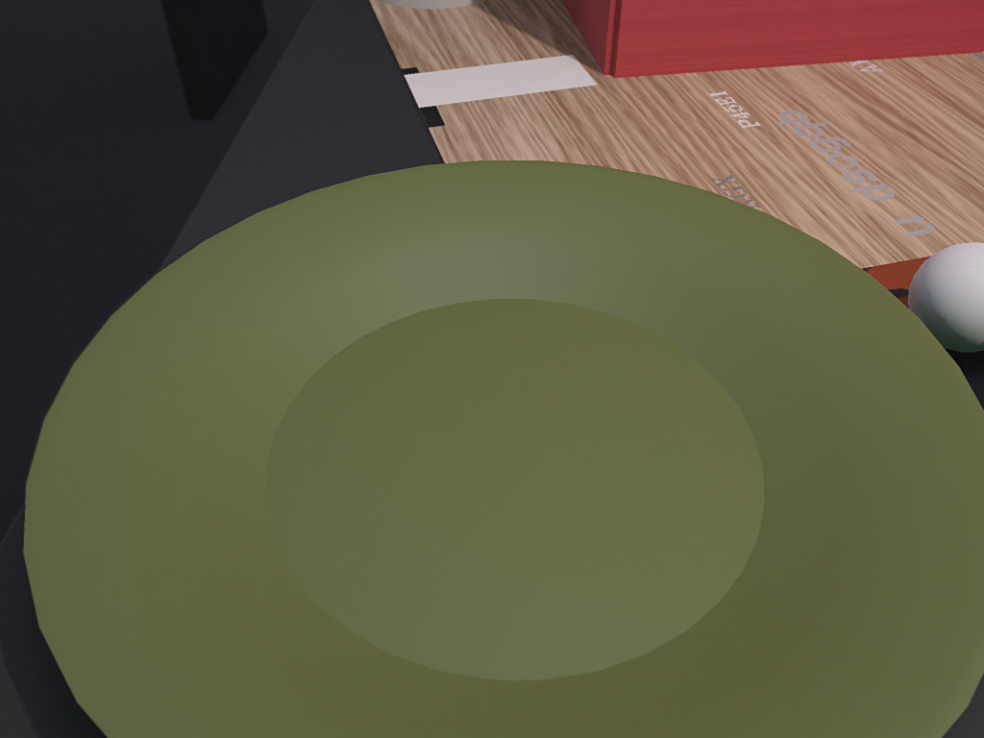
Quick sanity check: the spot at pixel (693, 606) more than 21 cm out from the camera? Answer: no
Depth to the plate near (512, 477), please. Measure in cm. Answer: 18.8
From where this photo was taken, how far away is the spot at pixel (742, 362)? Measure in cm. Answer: 21.0
